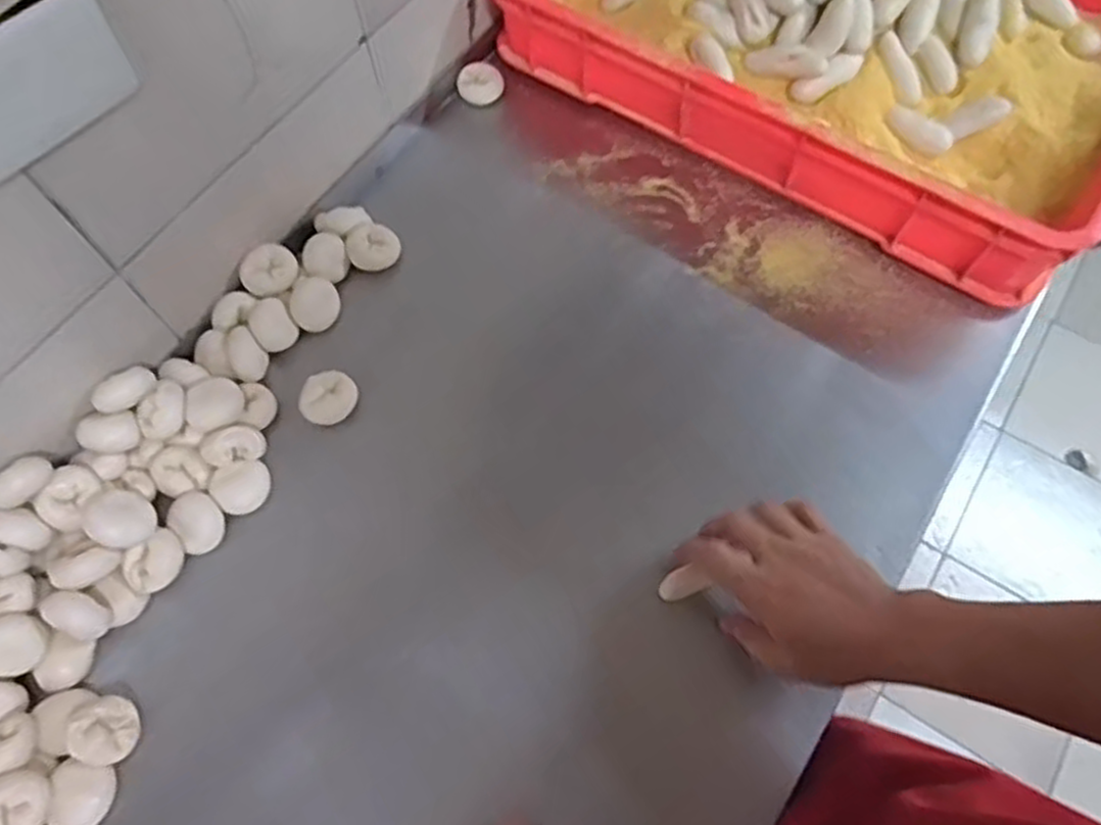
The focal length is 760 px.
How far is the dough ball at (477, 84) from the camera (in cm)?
80.5
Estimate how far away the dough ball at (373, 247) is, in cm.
71.6
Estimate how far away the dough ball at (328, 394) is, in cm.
65.6
